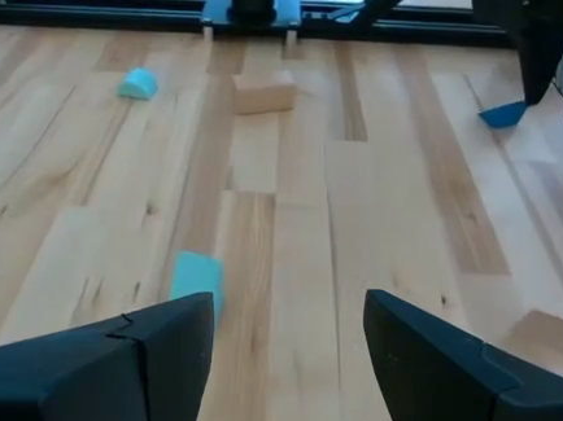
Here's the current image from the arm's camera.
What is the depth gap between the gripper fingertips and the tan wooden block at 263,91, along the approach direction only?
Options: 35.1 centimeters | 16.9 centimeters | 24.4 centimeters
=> 35.1 centimeters
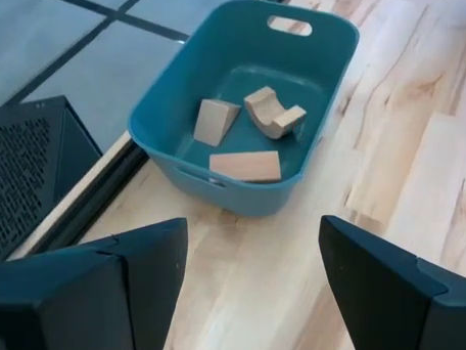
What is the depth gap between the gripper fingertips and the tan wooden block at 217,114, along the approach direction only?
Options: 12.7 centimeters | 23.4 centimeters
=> 23.4 centimeters
